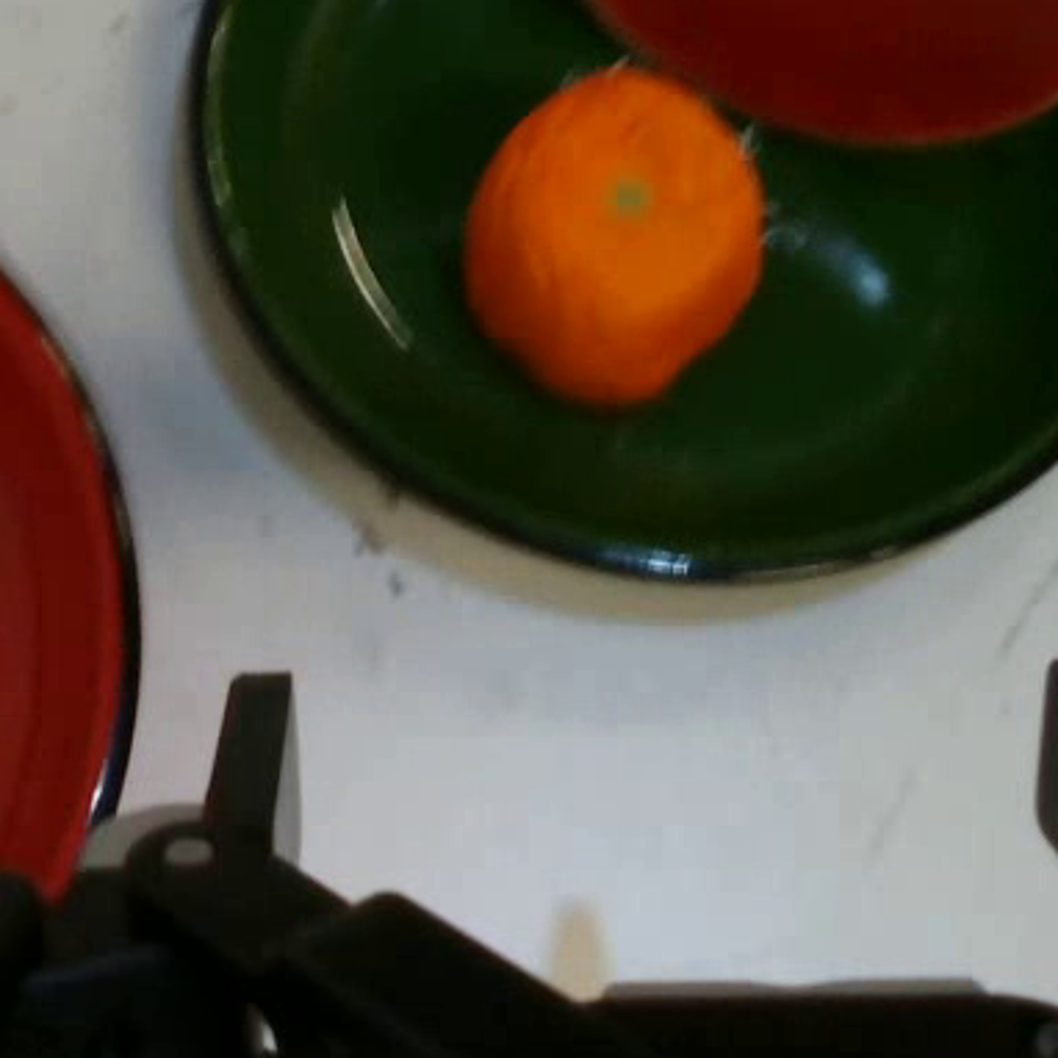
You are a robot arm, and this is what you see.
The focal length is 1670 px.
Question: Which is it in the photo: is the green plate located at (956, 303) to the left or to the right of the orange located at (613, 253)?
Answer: right

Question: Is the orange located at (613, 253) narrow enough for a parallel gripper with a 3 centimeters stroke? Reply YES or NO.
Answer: NO

